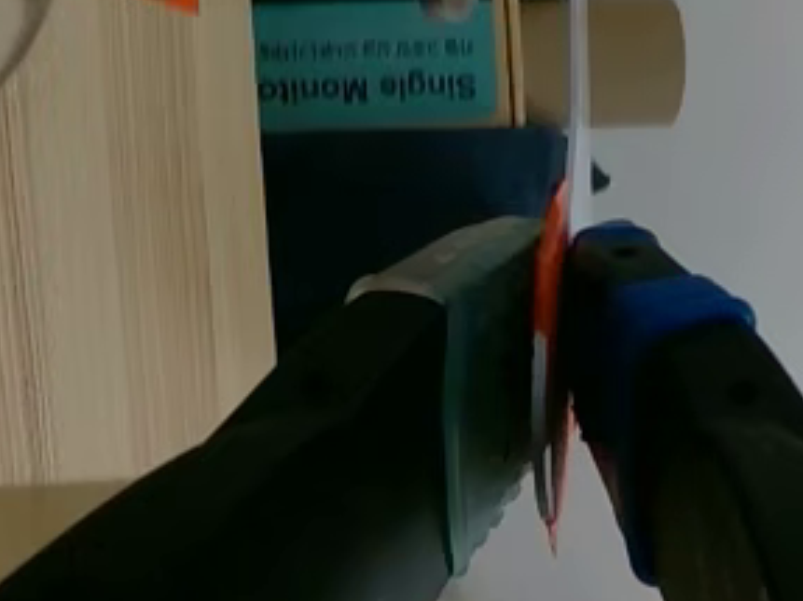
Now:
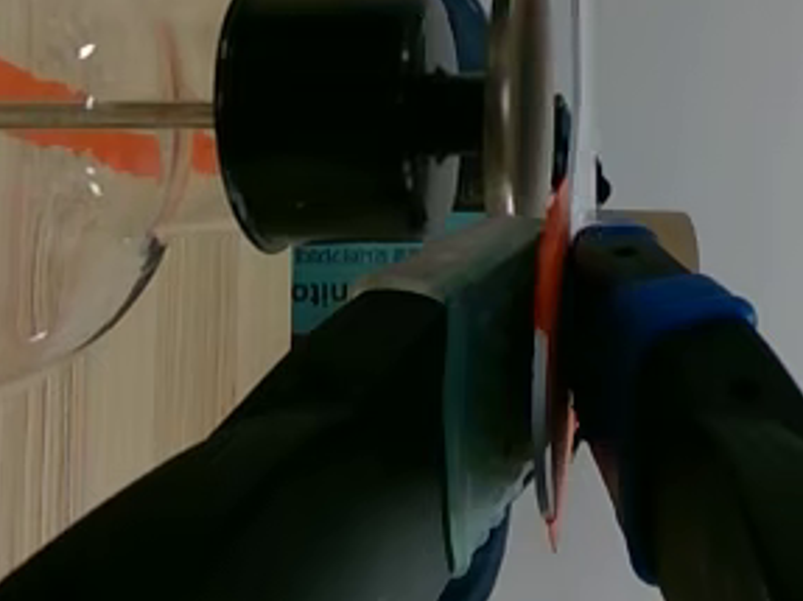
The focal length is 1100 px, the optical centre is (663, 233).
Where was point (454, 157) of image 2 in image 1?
out of view
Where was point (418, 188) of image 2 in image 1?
out of view
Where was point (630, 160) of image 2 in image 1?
out of view
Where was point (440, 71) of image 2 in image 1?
out of view
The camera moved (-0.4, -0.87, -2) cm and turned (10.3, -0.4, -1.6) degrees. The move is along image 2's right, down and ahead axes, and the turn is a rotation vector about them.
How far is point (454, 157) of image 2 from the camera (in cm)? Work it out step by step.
Same point in image 1: out of view, so can't triangulate
Estimated depth ≈ 15.4 cm
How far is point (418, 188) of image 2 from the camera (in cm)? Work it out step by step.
Same point in image 1: out of view, so can't triangulate
Estimated depth ≈ 14.4 cm
